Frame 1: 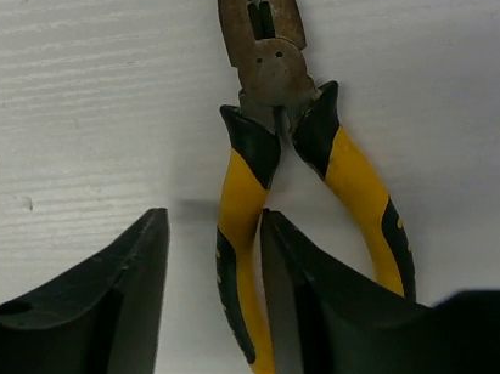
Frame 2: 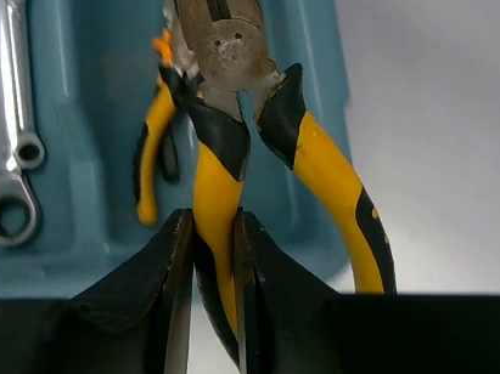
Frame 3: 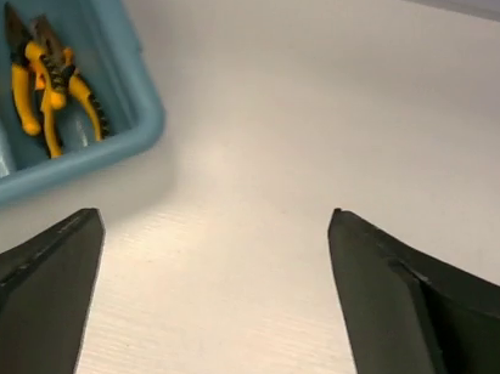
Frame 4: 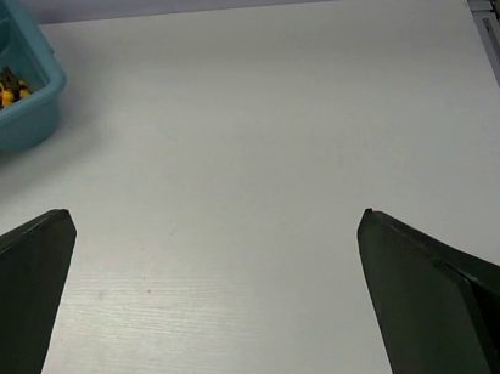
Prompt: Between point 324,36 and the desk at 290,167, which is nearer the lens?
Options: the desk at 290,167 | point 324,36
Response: the desk at 290,167

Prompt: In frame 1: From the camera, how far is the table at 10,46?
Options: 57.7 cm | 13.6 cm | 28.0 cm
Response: 13.6 cm

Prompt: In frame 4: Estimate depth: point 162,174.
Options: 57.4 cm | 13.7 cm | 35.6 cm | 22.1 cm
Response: 57.4 cm

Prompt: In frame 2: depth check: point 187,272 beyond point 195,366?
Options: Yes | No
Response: No

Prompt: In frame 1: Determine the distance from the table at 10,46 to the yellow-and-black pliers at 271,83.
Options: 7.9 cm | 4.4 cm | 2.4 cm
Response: 7.9 cm

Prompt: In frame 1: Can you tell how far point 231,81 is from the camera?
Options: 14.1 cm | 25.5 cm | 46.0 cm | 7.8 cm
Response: 14.1 cm

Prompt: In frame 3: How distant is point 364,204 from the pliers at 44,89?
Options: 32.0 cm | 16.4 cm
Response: 32.0 cm

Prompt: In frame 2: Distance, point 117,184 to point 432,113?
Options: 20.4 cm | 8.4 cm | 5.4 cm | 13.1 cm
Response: 20.4 cm

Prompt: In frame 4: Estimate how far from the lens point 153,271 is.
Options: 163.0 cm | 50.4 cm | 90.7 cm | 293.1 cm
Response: 50.4 cm

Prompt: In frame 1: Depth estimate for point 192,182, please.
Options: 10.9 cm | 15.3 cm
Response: 15.3 cm

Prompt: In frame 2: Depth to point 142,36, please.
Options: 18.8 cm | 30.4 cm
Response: 30.4 cm

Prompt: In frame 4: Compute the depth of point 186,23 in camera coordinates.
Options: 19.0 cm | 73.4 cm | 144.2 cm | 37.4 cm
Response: 73.4 cm

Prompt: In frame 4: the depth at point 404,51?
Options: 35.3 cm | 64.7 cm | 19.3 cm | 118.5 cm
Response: 64.7 cm

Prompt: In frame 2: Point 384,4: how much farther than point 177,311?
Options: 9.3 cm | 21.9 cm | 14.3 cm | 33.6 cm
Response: 21.9 cm

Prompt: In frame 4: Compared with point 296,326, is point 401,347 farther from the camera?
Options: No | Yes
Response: No

